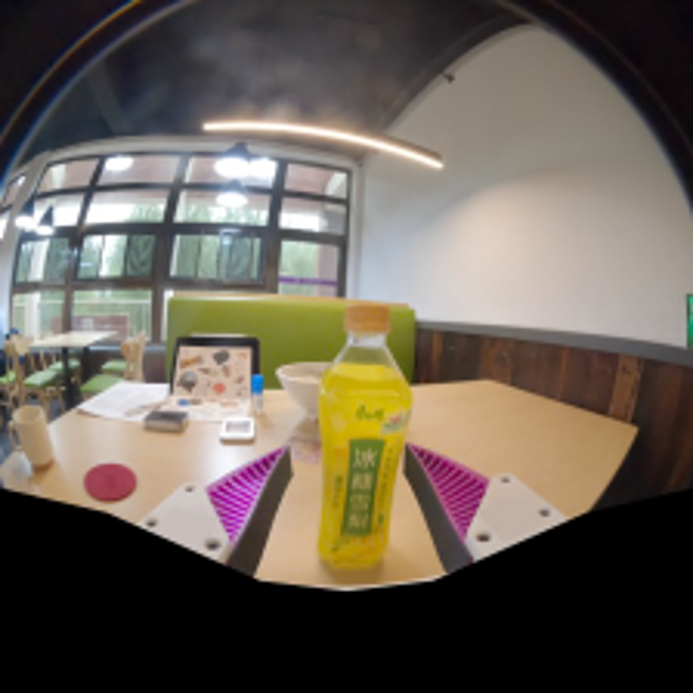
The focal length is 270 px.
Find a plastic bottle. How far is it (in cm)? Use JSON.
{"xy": [363, 394], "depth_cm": 15.7}
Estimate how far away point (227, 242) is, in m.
2.822
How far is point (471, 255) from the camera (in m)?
1.441
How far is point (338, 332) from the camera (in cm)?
139.0
